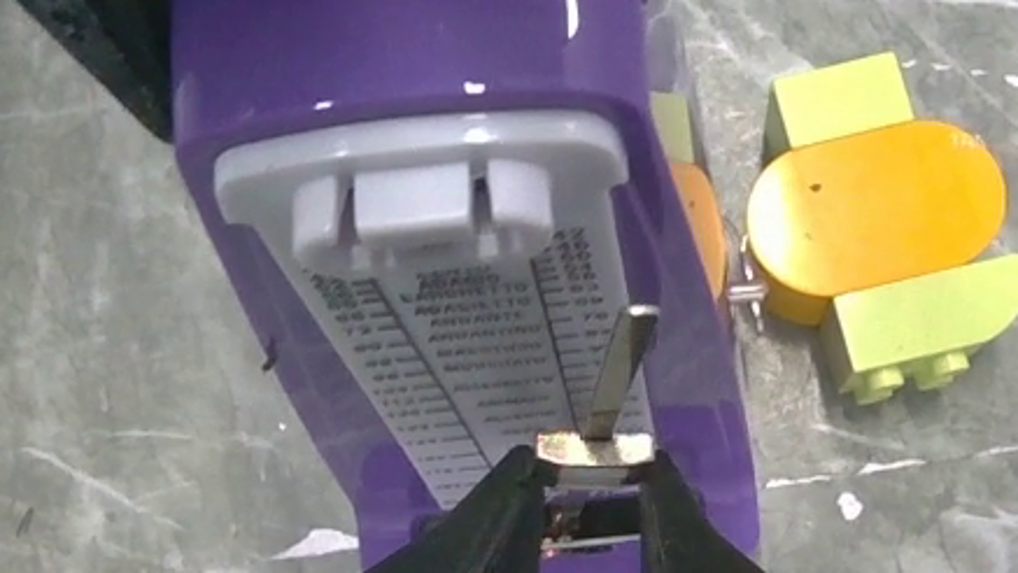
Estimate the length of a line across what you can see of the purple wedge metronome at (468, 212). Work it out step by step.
True span ≈ 4.2 cm
Opposite edges: (222, 257), (673, 176)
Span in pixels = sqrt((673 - 222)^2 + (257 - 176)^2) = 458 px
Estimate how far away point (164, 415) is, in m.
0.28
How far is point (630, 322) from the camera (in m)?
0.11
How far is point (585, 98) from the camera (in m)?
0.08
